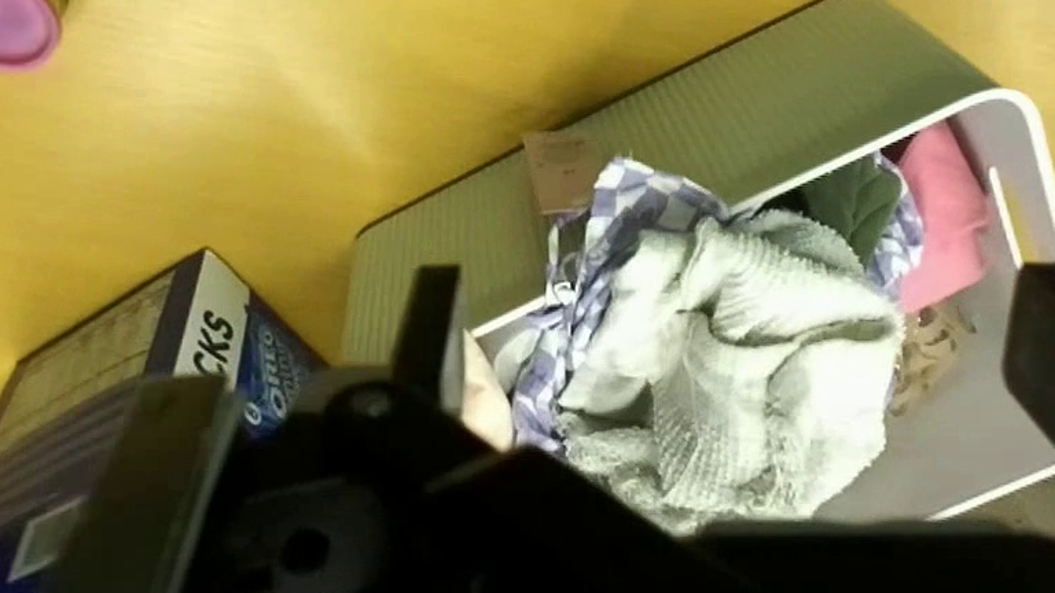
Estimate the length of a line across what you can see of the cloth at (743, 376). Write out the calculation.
Real span ≈ 14.7 cm
Endpoints: (603, 314), (884, 438)
Span in pixels = √((884 - 603)² + (438 - 314)²) = 307 px
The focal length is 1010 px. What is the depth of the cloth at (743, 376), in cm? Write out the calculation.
Distance from the camera = focal length × real span / span in pixels = 1010 × 14.7 / 307 = 48.4 cm
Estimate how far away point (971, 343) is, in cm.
69.1
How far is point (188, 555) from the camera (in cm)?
8.9
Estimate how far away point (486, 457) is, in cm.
9.8
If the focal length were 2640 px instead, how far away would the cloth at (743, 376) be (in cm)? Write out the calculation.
Distance from the camera = focal length × real span / span in pixels = 2640 × 14.7 / 307 = 126.4 cm
